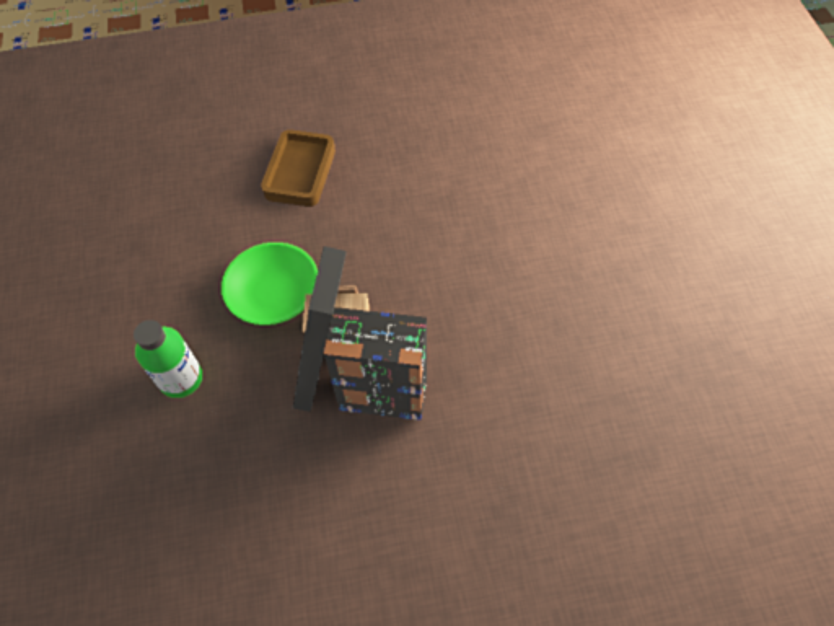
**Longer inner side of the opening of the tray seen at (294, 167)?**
Roughly 101 mm

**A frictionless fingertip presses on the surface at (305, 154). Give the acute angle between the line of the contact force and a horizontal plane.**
Roughly 90 deg

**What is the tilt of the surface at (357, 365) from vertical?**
Roughly 1 deg

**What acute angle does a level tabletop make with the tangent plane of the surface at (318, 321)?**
Roughly 90 deg

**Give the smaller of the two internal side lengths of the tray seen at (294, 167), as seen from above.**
Roughly 64 mm

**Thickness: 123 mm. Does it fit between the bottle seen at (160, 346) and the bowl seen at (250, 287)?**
No

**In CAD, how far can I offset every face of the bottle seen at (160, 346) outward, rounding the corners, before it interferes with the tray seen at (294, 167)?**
Roughly 253 mm

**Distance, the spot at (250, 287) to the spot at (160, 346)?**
Roughly 177 mm

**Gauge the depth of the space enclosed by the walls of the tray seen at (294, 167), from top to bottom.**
Roughly 14 mm

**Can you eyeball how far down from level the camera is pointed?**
Roughly 60 deg

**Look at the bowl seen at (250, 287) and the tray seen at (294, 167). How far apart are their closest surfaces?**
Roughly 81 mm

